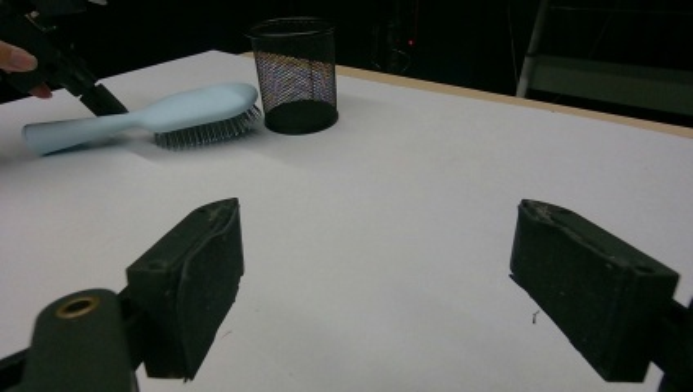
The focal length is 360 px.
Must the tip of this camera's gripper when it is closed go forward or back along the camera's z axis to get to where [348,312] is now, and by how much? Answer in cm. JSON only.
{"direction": "forward", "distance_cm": 8.0}

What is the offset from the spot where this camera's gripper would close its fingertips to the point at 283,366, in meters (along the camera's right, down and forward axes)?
(-0.038, 0.075, 0.056)

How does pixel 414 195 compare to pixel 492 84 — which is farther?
pixel 492 84

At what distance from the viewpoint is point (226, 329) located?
18.6 centimetres

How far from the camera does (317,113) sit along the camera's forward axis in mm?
365

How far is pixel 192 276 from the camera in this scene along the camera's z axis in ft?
0.21

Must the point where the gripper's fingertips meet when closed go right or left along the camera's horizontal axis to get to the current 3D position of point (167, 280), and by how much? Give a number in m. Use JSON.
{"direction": "left", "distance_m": 0.039}

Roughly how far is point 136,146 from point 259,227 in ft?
0.66

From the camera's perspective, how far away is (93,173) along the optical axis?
1.051 feet

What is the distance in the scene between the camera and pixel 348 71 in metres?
0.62

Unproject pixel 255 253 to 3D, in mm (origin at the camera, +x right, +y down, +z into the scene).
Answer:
(-58, 38, 231)

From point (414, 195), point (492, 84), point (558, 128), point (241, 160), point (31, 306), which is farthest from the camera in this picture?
point (492, 84)

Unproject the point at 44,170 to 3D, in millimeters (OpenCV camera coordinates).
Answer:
(-279, -23, 327)

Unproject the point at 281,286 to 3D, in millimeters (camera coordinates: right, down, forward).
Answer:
(-37, 54, 208)

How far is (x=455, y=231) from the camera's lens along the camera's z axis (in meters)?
0.24

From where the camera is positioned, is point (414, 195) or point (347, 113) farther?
point (347, 113)

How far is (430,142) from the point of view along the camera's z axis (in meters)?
0.34

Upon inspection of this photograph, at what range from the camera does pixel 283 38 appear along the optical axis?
0.31m

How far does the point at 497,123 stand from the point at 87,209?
386 mm

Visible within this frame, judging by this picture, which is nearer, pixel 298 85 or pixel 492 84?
pixel 298 85

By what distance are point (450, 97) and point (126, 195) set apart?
0.36 metres

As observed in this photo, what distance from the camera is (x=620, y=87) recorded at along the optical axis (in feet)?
4.47

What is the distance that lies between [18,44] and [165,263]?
372 mm

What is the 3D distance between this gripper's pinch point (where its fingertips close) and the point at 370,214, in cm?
14.7

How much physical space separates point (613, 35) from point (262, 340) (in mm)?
1786

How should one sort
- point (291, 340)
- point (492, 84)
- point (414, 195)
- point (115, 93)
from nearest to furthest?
point (291, 340) < point (414, 195) < point (115, 93) < point (492, 84)

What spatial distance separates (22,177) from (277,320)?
0.30 meters
